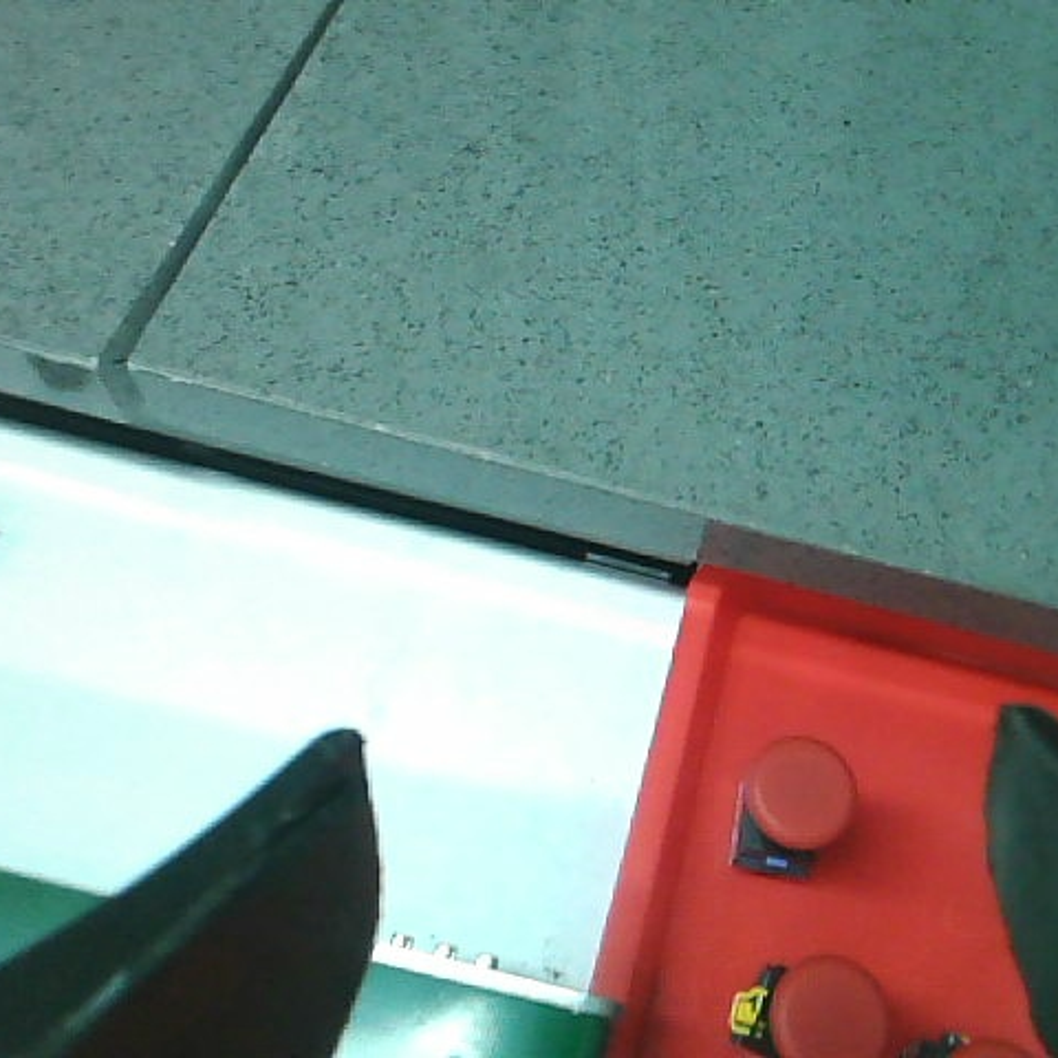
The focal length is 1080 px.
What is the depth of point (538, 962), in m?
0.408
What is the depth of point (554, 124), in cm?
48.3
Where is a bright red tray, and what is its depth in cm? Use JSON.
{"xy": [902, 693], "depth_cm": 47.2}
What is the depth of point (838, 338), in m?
0.444
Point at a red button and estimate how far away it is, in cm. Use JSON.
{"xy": [799, 787], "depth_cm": 37.0}
